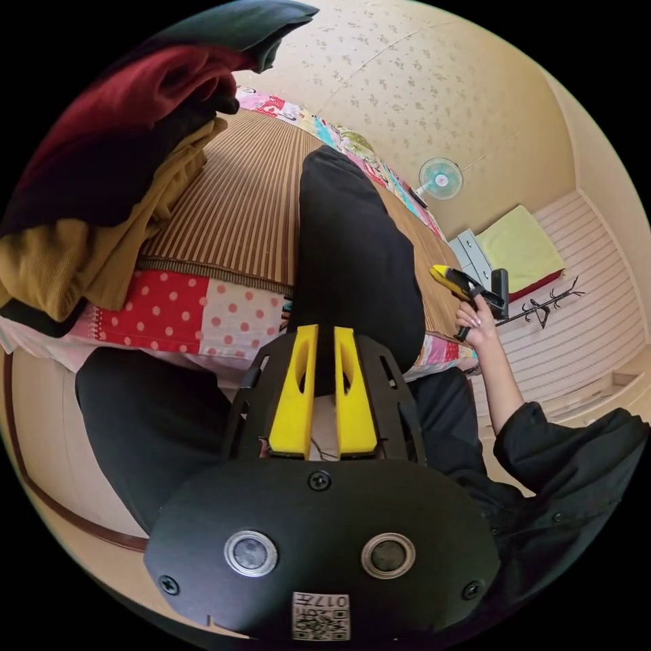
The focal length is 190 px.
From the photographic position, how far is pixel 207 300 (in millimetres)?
178

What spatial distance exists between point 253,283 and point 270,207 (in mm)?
161

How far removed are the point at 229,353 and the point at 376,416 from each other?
18.8cm

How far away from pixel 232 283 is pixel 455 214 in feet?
8.893

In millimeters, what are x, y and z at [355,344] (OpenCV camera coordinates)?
(16, 6, 108)

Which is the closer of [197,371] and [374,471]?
[374,471]

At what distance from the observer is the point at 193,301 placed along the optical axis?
6.67 inches

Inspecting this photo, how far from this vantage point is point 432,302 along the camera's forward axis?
1.857ft

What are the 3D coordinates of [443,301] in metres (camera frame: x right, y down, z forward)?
(0.440, -0.120, 0.646)

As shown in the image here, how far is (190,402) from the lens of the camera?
0.547 ft

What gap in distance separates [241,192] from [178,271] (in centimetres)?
18.3

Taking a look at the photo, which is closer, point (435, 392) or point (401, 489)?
point (401, 489)

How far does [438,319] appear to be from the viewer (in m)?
0.539

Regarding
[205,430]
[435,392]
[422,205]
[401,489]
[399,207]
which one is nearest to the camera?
[401,489]

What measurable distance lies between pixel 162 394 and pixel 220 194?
284mm

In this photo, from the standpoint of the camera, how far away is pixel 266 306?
219mm

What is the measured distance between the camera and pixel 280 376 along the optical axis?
8.6 cm

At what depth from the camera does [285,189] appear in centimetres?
31.2

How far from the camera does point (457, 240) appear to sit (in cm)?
206.1

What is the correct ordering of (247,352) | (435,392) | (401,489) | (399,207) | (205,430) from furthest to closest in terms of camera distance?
(399,207) → (435,392) → (247,352) → (205,430) → (401,489)

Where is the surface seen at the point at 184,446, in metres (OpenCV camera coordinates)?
(-0.125, 0.099, 0.121)

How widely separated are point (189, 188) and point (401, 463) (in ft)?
1.241

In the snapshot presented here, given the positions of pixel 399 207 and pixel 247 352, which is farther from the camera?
pixel 399 207
